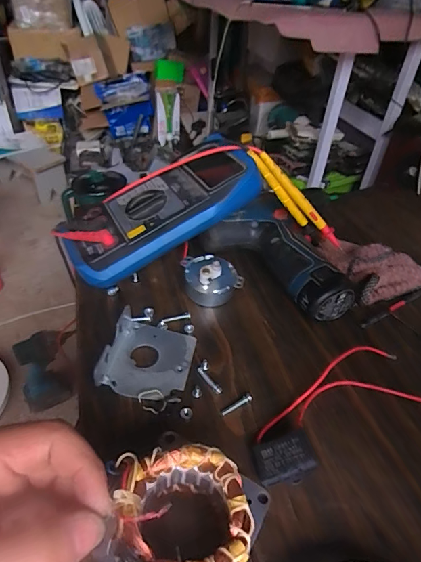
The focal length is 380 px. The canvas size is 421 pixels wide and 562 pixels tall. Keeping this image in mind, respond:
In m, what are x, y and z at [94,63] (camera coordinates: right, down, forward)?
(-0.604, -1.133, 1.966)

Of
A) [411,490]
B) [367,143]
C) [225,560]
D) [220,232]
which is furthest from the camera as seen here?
[367,143]

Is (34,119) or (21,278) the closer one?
(21,278)

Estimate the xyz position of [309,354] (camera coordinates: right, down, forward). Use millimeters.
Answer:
(87, 64, 330)

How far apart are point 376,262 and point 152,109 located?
1.869 m

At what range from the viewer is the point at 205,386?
11.46 inches

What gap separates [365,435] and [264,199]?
259 mm

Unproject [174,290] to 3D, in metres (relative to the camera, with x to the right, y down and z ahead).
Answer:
(-0.035, 0.009, 0.374)

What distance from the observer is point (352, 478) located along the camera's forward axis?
24.8 centimetres

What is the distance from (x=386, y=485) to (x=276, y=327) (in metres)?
0.147

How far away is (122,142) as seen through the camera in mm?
2159

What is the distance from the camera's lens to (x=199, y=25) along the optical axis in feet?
7.641

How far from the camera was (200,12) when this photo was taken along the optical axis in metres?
2.218

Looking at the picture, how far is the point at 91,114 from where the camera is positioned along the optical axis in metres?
2.029

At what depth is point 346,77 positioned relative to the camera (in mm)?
1030

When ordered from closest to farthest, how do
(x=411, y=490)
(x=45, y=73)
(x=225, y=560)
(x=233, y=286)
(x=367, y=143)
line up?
(x=225, y=560) < (x=411, y=490) < (x=233, y=286) < (x=367, y=143) < (x=45, y=73)

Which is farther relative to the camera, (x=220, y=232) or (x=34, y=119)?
(x=34, y=119)

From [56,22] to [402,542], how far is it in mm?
2612

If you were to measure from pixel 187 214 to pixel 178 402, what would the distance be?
0.545 feet

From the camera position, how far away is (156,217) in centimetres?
35.4

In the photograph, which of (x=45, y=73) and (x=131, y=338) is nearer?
(x=131, y=338)

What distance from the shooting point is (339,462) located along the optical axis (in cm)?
25.5

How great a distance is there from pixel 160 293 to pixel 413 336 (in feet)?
0.797
